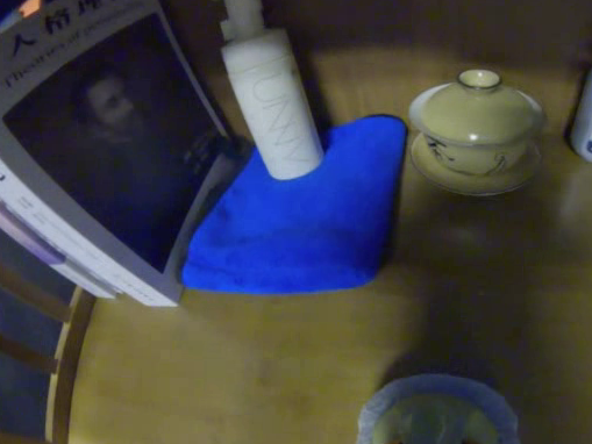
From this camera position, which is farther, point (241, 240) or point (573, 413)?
point (241, 240)

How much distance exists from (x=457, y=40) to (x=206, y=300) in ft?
0.850

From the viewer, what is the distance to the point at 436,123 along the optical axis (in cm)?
20.3

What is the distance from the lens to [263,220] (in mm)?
255

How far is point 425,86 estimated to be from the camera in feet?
0.820

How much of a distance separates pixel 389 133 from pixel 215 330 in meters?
0.204

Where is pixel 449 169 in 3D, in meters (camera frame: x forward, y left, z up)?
(0.224, -0.094, 0.041)

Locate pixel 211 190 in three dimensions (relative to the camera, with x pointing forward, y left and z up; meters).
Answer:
(0.304, 0.072, 0.032)

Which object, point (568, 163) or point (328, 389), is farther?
point (568, 163)

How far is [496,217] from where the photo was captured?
21.4 centimetres

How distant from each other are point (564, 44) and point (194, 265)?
29.9cm

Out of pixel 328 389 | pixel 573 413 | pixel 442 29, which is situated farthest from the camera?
pixel 442 29

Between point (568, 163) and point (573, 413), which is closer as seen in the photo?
point (573, 413)

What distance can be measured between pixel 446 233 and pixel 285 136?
0.136 meters

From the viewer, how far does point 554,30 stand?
17.3 centimetres

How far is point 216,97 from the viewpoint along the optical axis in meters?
0.295

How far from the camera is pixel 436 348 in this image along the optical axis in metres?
0.172

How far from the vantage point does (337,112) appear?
291mm

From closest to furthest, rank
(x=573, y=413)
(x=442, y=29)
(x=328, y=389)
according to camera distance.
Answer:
(x=573, y=413)
(x=328, y=389)
(x=442, y=29)

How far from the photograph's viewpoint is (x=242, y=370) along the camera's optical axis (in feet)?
0.676

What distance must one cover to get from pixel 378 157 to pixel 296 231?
0.088 meters

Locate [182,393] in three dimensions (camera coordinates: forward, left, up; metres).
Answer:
(0.211, 0.084, -0.115)
